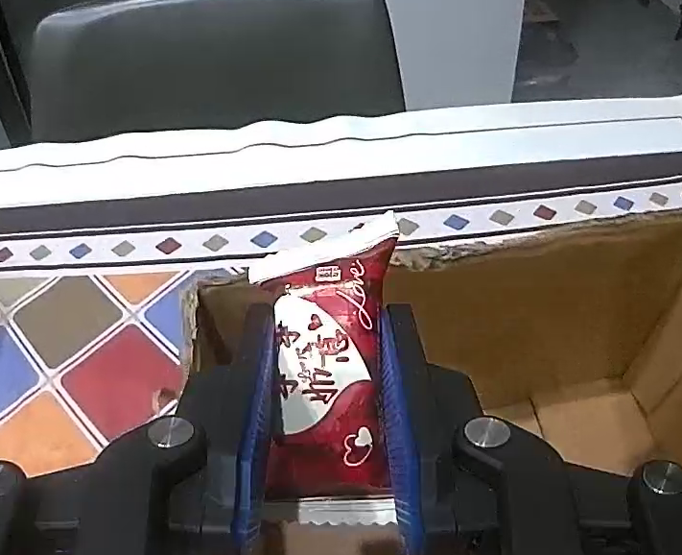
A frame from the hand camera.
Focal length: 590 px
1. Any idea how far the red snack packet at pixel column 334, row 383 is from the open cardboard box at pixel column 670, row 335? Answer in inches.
roughly 9.7 inches
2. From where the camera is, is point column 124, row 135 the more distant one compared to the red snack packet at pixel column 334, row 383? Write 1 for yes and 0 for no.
1
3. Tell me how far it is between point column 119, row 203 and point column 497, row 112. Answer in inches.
Looks like 13.9 inches.
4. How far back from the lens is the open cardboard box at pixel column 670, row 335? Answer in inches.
It's roughly 11.0 inches from the lens.
